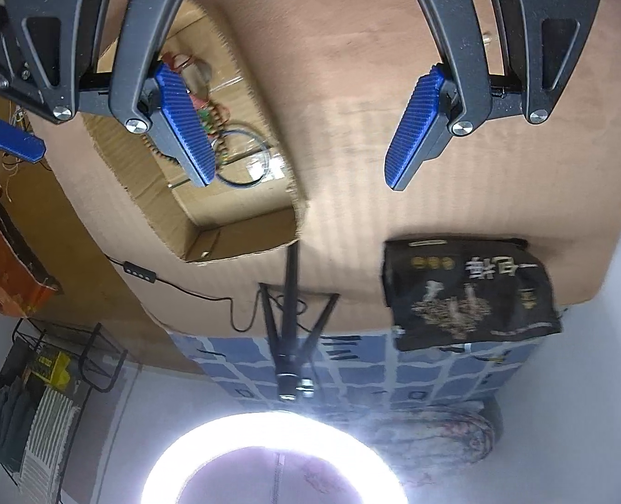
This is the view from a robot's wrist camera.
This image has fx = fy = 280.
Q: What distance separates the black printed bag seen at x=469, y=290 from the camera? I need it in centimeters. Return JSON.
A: {"estimate_cm": 29.5}
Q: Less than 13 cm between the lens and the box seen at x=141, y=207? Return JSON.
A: {"estimate": false}
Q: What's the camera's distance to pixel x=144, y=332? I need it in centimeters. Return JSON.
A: {"estimate_cm": 134.9}
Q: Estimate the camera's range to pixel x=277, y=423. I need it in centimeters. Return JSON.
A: {"estimate_cm": 24.7}
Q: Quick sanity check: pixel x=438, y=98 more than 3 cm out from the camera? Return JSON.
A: {"estimate": true}
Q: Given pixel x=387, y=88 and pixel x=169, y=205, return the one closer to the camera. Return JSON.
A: {"estimate": "pixel x=387, y=88"}
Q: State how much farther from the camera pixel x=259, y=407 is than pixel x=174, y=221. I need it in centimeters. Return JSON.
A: {"estimate_cm": 66.7}
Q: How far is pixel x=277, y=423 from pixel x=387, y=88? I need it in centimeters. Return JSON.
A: {"estimate_cm": 34.5}
